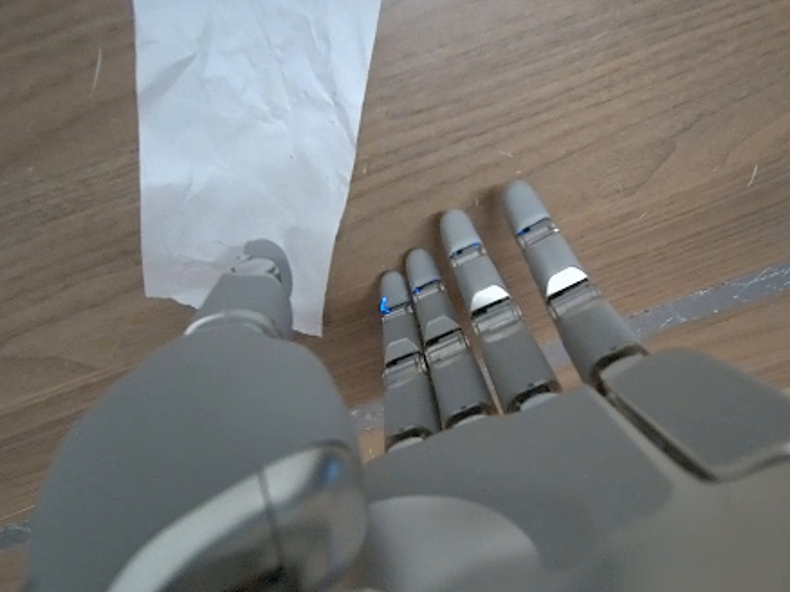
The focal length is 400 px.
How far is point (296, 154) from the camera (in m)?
0.160
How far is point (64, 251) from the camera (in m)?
0.165
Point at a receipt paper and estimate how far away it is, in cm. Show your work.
Location: (248, 139)
Endpoints: (139, 164), (354, 164)
Span in the image = 354 - 139 = 215 px
Real span ~ 8.1 cm
Distance from the camera = focal length * real span / span in the image = 400 * 8.1 / 215 = 15.1 cm
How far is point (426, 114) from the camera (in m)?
0.161
